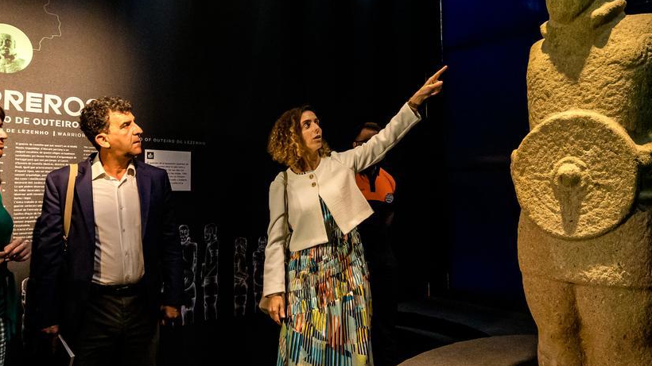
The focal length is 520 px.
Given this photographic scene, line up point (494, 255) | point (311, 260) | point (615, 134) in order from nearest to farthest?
point (615, 134) < point (311, 260) < point (494, 255)

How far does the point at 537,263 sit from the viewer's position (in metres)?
2.27

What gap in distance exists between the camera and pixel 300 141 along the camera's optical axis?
2.72m

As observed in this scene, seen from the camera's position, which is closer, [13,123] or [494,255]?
[13,123]

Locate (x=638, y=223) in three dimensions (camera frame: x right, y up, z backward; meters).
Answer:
(1.19, -0.16, -2.02)

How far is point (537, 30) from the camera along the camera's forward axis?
172 inches

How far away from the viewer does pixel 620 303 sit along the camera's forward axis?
204 cm

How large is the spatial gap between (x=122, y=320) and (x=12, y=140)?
3.71ft

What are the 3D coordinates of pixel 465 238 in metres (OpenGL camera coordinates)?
(1.31, -0.52, -4.92)

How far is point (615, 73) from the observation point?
81.2 inches

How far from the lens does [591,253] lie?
2.10 meters

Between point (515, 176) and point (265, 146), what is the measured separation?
6.11 ft

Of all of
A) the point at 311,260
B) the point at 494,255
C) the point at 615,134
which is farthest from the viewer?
the point at 494,255

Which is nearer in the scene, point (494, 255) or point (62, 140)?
point (62, 140)

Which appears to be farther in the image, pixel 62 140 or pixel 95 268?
pixel 62 140

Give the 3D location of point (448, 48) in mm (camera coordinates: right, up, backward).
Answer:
(1180, 1303, -5083)

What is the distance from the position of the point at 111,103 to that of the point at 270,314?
130cm

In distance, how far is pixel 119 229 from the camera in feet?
7.67

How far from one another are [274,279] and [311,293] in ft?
0.68

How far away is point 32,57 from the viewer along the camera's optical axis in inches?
108

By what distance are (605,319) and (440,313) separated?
238 centimetres

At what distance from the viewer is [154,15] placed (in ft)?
10.6

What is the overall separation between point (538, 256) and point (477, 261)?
2.63m
